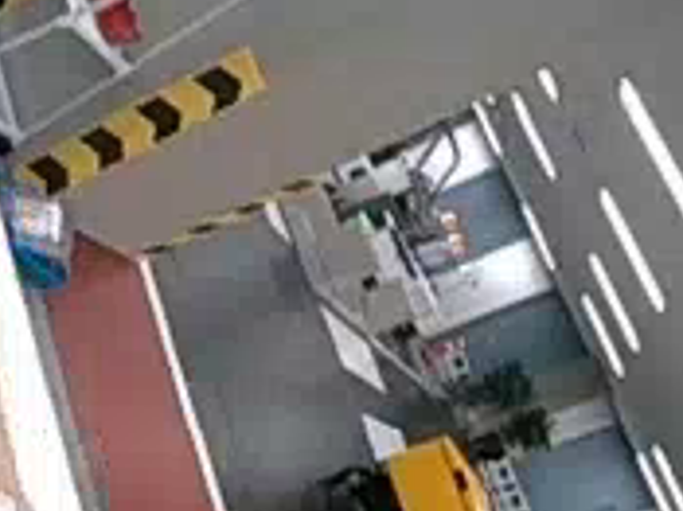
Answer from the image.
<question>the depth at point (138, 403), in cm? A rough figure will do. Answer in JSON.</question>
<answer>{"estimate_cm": 272}</answer>
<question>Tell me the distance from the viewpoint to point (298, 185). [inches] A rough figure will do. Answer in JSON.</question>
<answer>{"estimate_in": 123}</answer>
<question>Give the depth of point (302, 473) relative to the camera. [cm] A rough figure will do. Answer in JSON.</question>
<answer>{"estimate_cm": 431}</answer>
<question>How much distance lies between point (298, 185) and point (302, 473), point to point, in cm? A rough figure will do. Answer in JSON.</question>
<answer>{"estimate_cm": 182}</answer>
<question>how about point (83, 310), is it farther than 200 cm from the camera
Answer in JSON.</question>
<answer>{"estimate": true}</answer>
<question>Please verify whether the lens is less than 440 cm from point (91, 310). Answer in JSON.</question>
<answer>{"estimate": true}</answer>
